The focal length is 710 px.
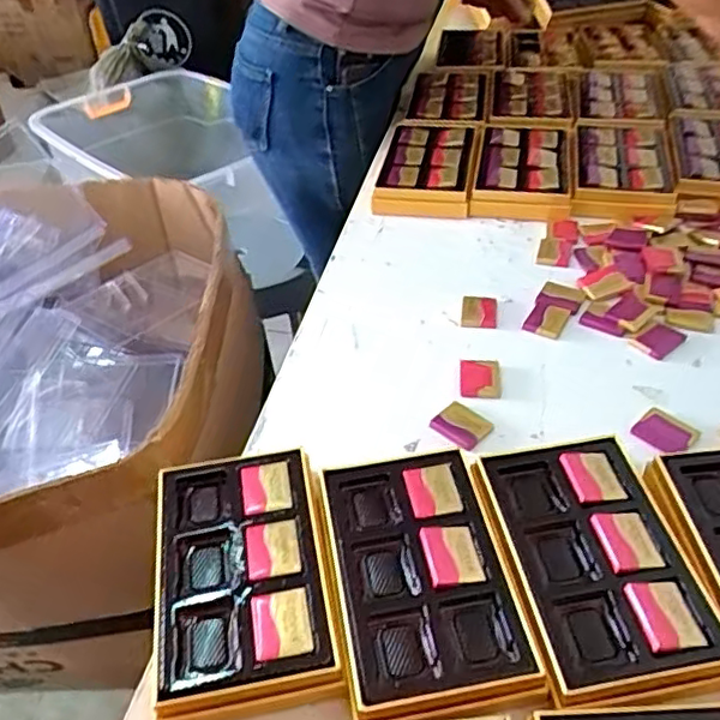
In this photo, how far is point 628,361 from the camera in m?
0.601

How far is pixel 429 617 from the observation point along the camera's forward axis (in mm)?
411

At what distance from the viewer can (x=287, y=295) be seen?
1.270 meters

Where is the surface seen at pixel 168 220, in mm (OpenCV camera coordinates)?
(-253, -185, 945)

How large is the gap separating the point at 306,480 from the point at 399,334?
0.196 meters

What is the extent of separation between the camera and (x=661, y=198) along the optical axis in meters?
0.753

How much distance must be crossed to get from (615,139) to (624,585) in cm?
60.2

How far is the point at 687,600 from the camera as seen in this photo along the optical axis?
411 mm

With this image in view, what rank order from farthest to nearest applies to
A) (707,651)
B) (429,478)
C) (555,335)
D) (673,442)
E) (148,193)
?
(148,193), (555,335), (673,442), (429,478), (707,651)

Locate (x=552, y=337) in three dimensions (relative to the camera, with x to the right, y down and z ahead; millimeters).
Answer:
(170, -20, 633)

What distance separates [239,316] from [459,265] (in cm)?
37.8

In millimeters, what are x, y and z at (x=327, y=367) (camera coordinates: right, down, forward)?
(-29, 7, 630)

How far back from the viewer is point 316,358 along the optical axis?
63.7cm

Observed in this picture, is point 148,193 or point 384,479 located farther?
point 148,193

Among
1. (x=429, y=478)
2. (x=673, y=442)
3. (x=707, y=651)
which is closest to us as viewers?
(x=707, y=651)

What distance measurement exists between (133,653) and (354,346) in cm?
43.5

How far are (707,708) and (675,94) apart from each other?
2.595ft

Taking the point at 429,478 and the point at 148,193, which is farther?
the point at 148,193

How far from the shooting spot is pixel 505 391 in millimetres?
588

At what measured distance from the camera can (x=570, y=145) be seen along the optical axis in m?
0.845

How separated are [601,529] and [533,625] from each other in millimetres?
79

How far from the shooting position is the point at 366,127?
952 mm

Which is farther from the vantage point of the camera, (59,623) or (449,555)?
(59,623)
